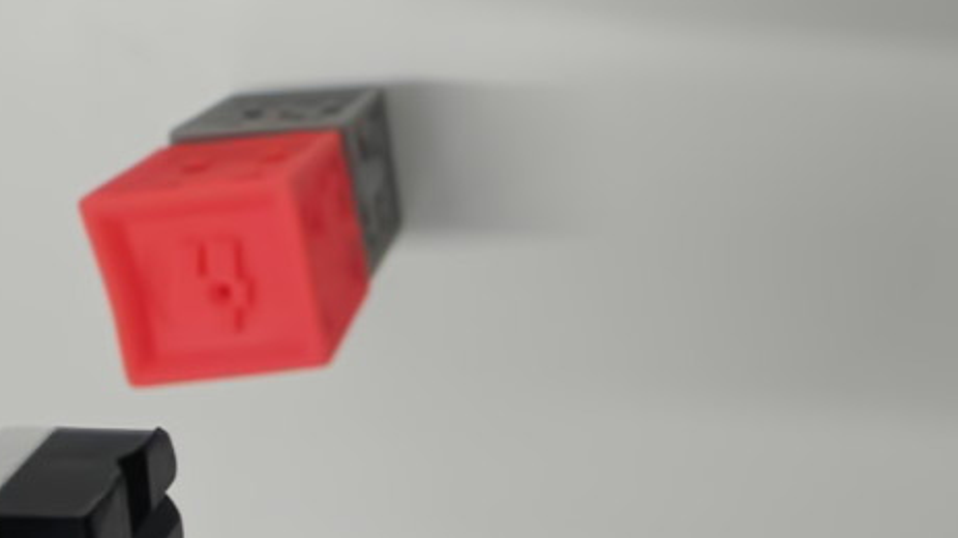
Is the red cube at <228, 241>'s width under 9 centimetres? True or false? True
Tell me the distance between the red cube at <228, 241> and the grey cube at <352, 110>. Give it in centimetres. Approx. 8.0 centimetres
